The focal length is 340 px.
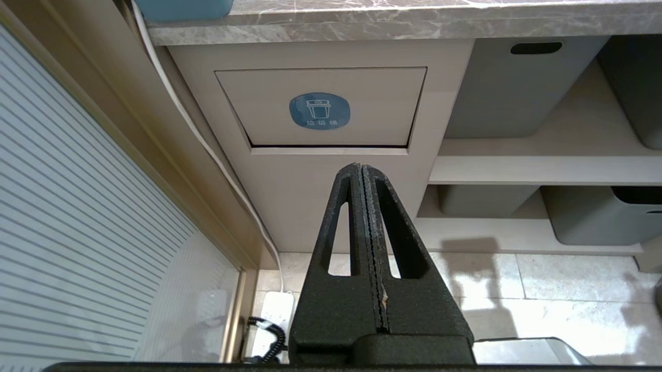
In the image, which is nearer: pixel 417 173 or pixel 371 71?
pixel 371 71

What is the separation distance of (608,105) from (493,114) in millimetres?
340

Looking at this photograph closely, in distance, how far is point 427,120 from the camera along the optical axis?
0.558 m

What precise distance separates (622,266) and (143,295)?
131.2 centimetres

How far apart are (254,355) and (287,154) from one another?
0.642 metres

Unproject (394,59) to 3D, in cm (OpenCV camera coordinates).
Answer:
(8.5, -17.3, 45.4)

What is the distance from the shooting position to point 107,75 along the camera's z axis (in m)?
0.427

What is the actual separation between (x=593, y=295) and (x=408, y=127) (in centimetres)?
89.8

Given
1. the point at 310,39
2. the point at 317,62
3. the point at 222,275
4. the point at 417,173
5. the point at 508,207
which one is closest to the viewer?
the point at 310,39

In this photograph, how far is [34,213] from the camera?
373 millimetres

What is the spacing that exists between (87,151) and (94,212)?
0.081m

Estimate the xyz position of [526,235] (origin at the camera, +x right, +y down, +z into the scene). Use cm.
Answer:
(63.2, 15.0, 109.5)

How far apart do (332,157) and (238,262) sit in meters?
0.484

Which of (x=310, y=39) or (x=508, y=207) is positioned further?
(x=508, y=207)

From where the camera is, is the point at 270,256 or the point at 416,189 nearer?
the point at 416,189

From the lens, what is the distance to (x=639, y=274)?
103.8cm

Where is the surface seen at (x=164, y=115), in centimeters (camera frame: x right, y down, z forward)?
(-24.8, -11.0, 50.9)

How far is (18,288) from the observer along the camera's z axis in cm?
36.0

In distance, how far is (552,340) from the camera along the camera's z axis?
0.747 meters

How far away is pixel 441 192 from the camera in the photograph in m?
1.111

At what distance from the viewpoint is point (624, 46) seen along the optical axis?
2.590 ft

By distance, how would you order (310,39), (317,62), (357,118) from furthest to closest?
(357,118)
(317,62)
(310,39)

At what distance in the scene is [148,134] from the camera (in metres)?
0.523
